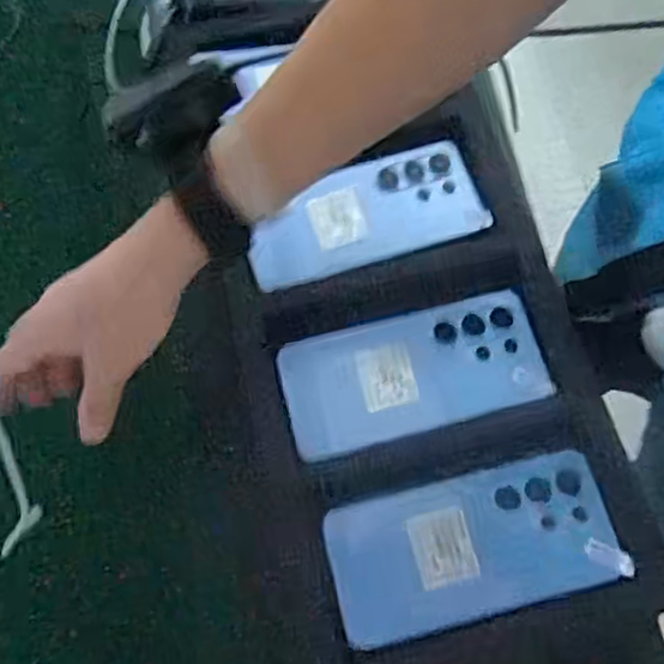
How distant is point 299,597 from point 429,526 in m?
0.088

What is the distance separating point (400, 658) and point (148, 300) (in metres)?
0.246

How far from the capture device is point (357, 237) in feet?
1.727

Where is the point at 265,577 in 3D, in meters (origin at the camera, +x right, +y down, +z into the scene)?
(-0.039, 0.145, 0.464)

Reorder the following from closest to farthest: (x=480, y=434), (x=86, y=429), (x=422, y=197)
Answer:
(x=86, y=429) < (x=480, y=434) < (x=422, y=197)

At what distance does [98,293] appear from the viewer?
1.289 ft

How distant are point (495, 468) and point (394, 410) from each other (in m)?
0.071

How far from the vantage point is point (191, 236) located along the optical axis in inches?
14.90

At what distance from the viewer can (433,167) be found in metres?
0.544

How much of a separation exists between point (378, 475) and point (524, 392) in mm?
108

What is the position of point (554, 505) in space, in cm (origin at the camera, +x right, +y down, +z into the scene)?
(13.5, 10.4, 46.7)

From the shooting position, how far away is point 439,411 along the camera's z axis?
0.488 m

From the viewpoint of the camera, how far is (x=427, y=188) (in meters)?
0.539

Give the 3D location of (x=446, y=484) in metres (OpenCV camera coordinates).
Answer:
(0.071, 0.093, 0.474)

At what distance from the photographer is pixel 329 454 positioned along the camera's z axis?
0.480m

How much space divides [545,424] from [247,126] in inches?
10.47

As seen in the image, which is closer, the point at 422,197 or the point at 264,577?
the point at 264,577

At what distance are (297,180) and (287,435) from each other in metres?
0.179

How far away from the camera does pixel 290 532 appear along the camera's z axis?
469 millimetres

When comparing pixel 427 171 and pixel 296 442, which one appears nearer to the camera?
pixel 296 442

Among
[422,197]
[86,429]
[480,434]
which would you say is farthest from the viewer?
[422,197]

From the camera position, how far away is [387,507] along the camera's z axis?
0.469 m
